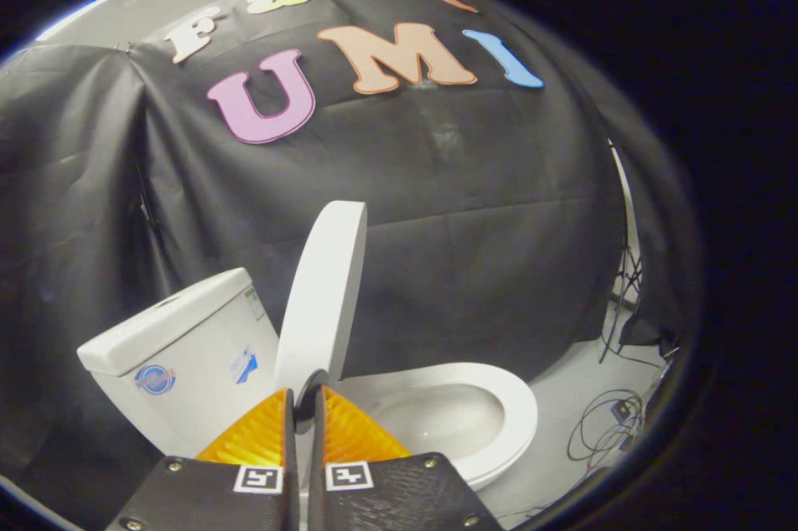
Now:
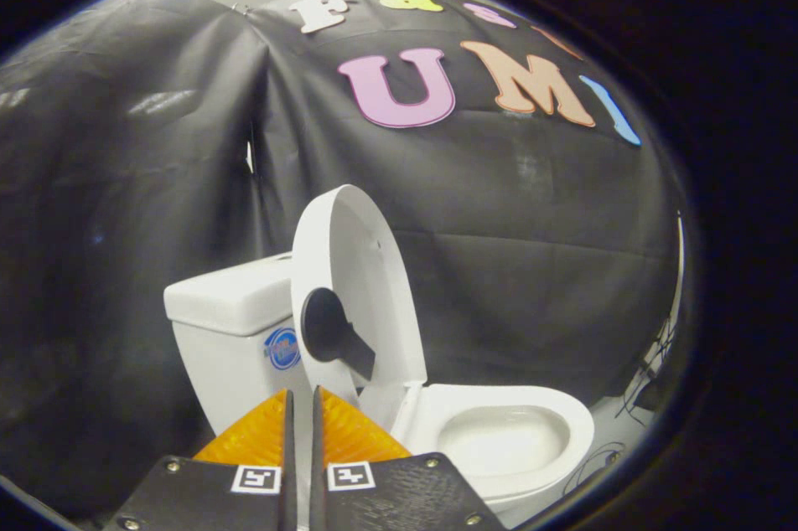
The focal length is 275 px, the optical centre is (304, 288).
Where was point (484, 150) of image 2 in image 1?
[352, 142]
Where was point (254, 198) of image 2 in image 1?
[153, 243]
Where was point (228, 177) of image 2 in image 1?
[125, 232]
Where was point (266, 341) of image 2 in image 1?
[136, 377]
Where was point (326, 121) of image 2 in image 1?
[203, 151]
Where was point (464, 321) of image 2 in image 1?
[375, 308]
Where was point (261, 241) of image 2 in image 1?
[167, 280]
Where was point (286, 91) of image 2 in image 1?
[166, 129]
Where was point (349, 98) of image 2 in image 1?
[220, 123]
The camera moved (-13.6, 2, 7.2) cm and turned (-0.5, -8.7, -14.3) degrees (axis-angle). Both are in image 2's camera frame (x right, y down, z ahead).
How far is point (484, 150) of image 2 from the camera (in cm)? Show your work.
Match in image 1: (352, 142)
Lens distortion: too large to triangulate
Depth by eye: about 48.6 cm
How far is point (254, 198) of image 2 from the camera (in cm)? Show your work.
Match in image 1: (153, 243)
Lens distortion: too large to triangulate
Depth by eye: about 63.2 cm
